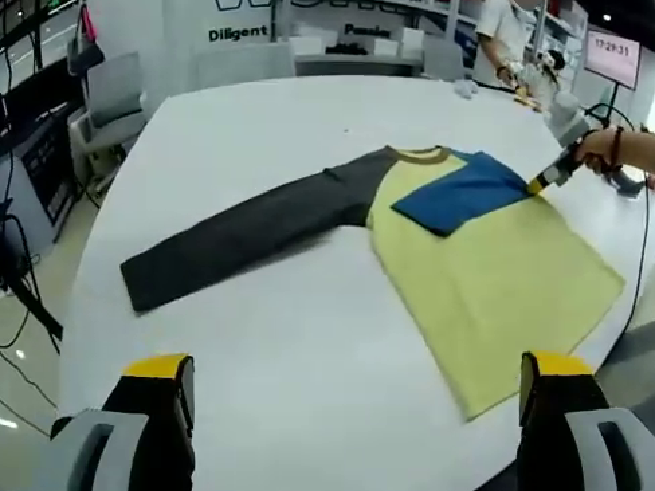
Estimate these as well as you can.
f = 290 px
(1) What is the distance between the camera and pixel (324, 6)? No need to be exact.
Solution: around 77 in
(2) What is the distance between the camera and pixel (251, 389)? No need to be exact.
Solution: around 8 in
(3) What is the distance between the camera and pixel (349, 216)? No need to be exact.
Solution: around 14 in
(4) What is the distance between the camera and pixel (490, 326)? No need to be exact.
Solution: around 9 in
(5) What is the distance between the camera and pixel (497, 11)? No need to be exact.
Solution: around 36 in
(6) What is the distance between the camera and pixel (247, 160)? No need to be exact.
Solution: around 18 in
